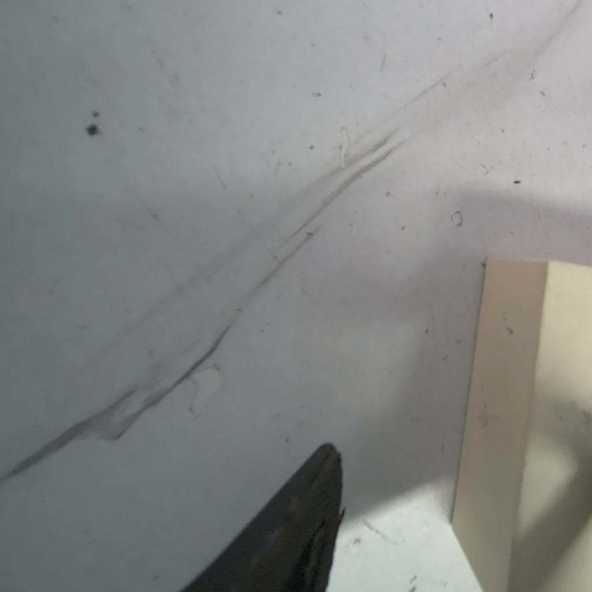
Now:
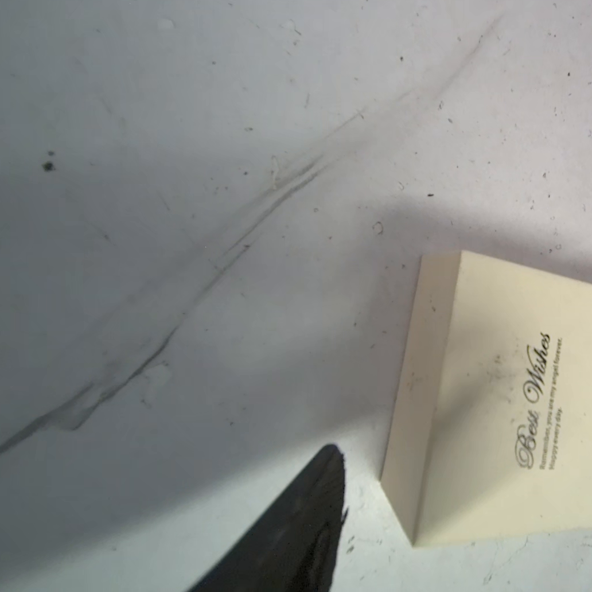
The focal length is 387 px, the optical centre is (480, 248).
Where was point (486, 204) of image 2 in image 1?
[578, 195]
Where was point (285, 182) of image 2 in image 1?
[356, 160]
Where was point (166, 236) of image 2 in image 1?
[221, 218]
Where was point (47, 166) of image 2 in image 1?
[91, 129]
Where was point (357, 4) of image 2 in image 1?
out of view
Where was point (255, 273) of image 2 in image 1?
[318, 267]
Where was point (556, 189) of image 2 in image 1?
out of view
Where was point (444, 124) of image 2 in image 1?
[536, 98]
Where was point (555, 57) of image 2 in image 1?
out of view
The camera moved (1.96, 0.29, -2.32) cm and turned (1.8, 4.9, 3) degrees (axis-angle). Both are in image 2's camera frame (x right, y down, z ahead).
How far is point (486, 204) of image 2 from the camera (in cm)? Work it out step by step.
Same point in image 1: (578, 195)
Lens distortion: small
With the camera's turn undone = (578, 195) rotated by (-1.8, -4.9, -3) degrees = (541, 204)
Shift in x = 541 - 486 = 55 px
Pixels from centre = 541 - 480 = 61 px
Depth = (focal length * move right - pixels from centre * move ahead) / shift = (387 * 1.96 - 61 * (-2.32)) / 55 = (758.52 - (-141.52)) / 55 = 900.04 / 55 = 16.4 cm
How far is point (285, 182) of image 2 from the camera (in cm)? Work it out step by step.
Same point in image 1: (356, 160)
Lens distortion: small
With the camera's turn undone = (356, 160) rotated by (-1.8, -4.9, -3) degrees = (315, 178)
Shift in x = 315 - 285 = 30 px
Pixels from centre = 315 - 480 = -165 px
Depth = (focal length * move right - pixels from centre * move ahead) / shift = (387 * 1.96 - (-165) * (-2.32)) / 30 = (758.52 - 382.8) / 30 = 375.72 / 30 = 12.5 cm
